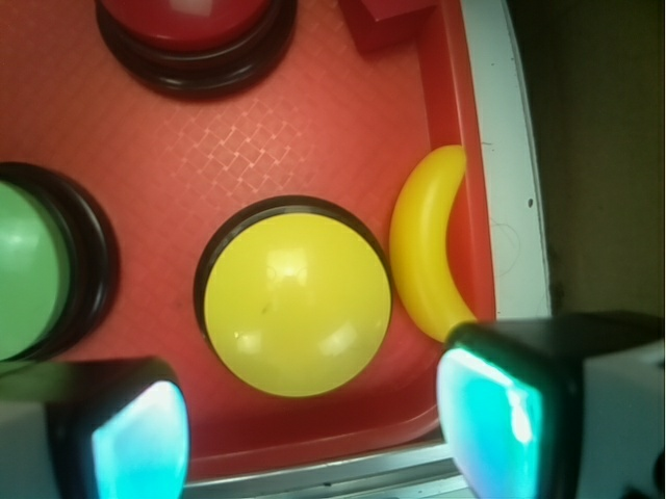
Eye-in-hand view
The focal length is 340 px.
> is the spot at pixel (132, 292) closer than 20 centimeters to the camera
yep
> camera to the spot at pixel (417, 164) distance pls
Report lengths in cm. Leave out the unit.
16.5
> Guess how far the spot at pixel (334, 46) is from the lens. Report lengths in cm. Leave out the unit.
15.7
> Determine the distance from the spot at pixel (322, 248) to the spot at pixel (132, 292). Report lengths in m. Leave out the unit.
0.091
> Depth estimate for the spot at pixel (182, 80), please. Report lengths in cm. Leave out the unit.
14.0
